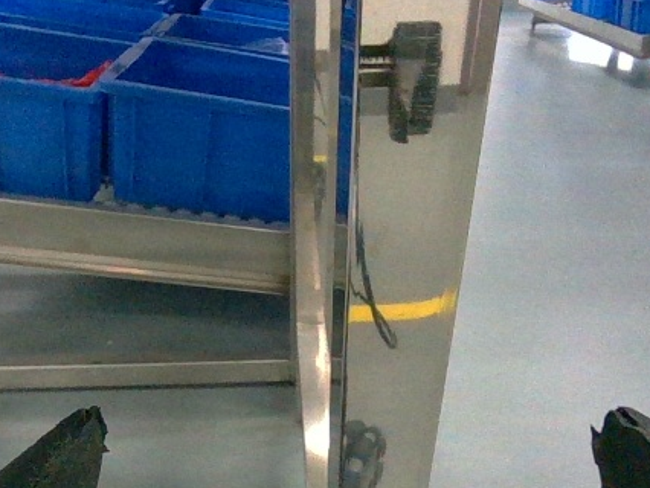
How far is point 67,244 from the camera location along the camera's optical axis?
835mm

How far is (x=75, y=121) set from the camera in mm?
804

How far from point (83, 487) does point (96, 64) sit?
110.7cm

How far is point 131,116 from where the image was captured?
2.663ft

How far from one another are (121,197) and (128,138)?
93 mm

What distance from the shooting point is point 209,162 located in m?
0.857

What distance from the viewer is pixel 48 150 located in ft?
2.690

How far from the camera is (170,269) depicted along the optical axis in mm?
867

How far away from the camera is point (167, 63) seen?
1.083 m

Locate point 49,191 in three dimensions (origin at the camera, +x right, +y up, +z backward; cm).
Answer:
(-39.0, 7.5, -85.0)

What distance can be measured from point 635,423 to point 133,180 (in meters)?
0.841

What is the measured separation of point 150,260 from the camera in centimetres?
85.8

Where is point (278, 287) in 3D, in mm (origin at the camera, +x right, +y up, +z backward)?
(-69, -65, -895)

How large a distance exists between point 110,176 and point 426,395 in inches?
29.76

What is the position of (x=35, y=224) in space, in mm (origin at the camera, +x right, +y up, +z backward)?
(-396, 26, -817)

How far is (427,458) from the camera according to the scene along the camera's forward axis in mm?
254
